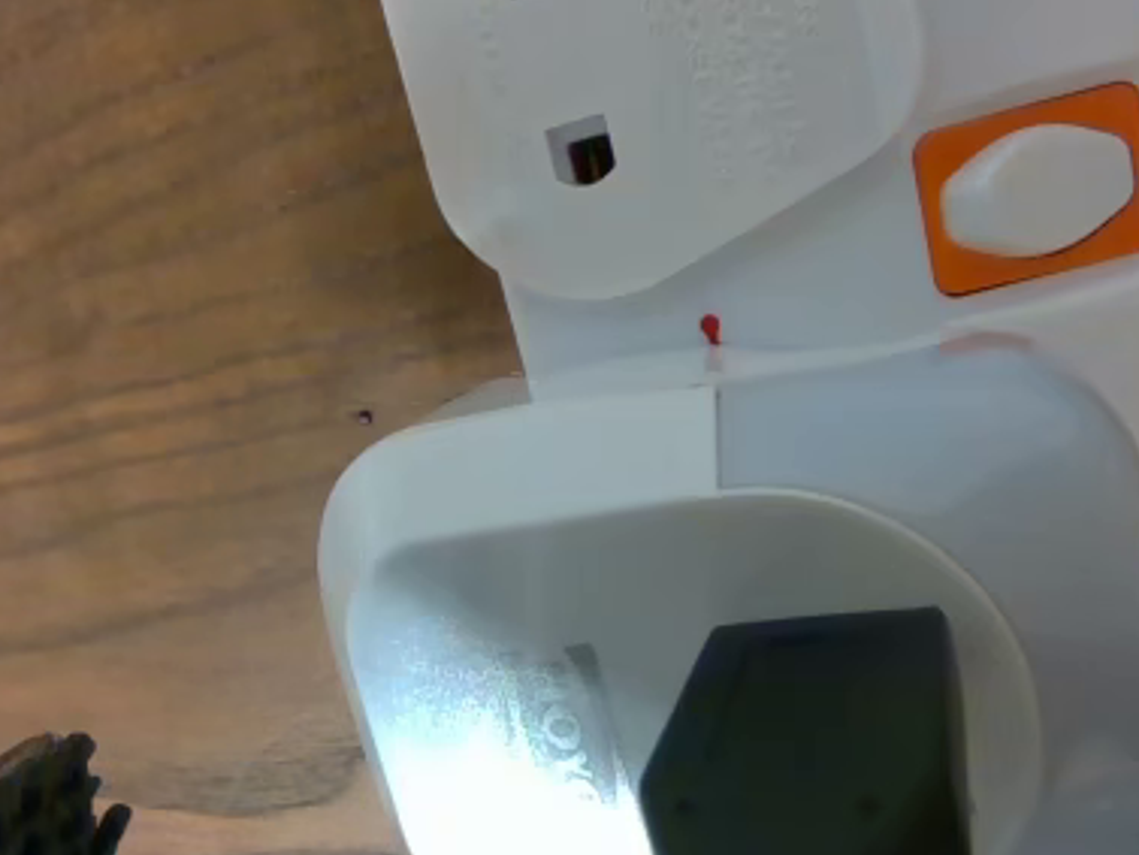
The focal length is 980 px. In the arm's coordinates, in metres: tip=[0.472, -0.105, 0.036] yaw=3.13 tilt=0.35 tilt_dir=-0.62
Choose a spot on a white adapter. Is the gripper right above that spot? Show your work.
White adapter: pixel (790, 104)
Where the gripper would land: (541, 790)
Error right in the image ≈ 0.018 m
Error up in the image ≈ 0.064 m
Image right, in the arm's axes = (cos(yaw), sin(yaw)) = (cos(3.13), sin(3.13)) = (-1.000, 0.012)
Image up, in the arm's axes = (-sin(yaw), cos(yaw)) = (-0.012, -1.000)
Move = error right * image right + error up * image up = 0.018 * (-1.000, 0.012) + 0.064 * (-0.012, -1.000) = (-0.019, -0.064) m
Target = tip + move = (0.472, -0.105) + (-0.019, -0.064) = (0.453, -0.169) m
Length of the move = sqrt((-0.019)^2 + (-0.064)^2) = 0.067 m
Lined up (within 0.02 m)? 0.067 >= 0.02, so no
